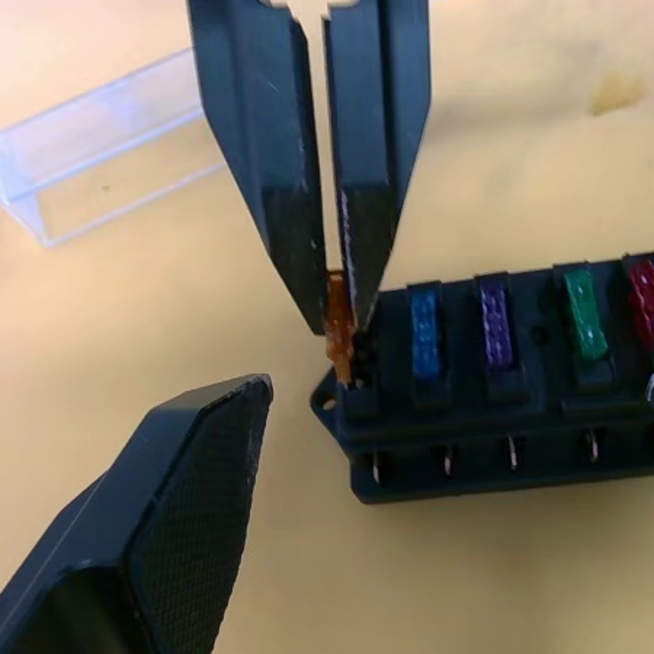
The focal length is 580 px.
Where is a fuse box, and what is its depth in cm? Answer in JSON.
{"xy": [496, 381], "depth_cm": 11.3}
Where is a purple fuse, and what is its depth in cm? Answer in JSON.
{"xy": [499, 348], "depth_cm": 11.4}
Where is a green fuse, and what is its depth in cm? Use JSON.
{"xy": [586, 319], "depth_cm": 11.3}
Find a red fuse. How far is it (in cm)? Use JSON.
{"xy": [647, 298], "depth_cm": 11.4}
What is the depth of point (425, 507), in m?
0.133
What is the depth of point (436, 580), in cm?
12.4
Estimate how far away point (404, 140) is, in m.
0.090
